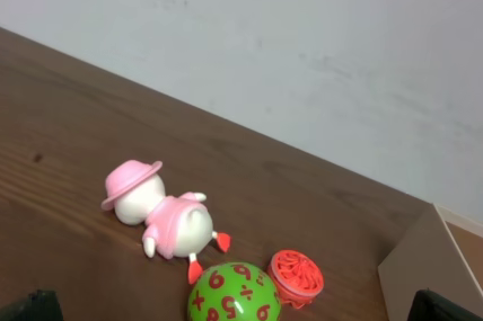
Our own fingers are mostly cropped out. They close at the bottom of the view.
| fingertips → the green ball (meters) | 0.146 |
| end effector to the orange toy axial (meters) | 0.192 |
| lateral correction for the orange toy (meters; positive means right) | 0.060 |
